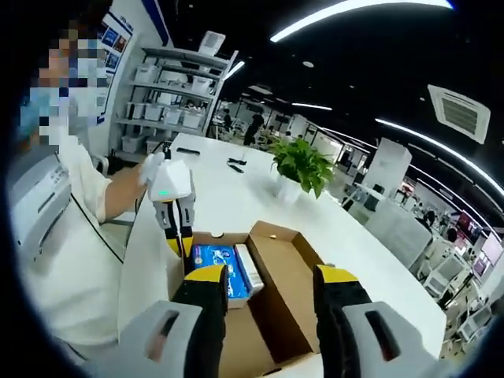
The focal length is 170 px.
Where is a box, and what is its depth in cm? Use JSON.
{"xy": [272, 332], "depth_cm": 23.4}
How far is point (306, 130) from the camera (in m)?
5.274
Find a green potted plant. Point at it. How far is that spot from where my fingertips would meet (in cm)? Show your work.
Where the fingertips would meet: pixel (278, 259), depth ≈ 12.8 cm
Green potted plant: pixel (303, 168), depth ≈ 75.3 cm
Forward = object depth − fingertip depth = 75.3 − 12.8 = 62.5 cm
Right of the fingertips ≈ 16.7 cm
Down from the fingertips ≈ -16.2 cm
Distance = √(forward² + right² + down²) = √(62.5² + 16.7² + (-16.2)²) = 66.7 cm
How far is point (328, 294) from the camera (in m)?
0.071
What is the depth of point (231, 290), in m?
0.259
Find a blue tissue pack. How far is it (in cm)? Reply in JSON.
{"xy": [205, 255], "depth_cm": 30.8}
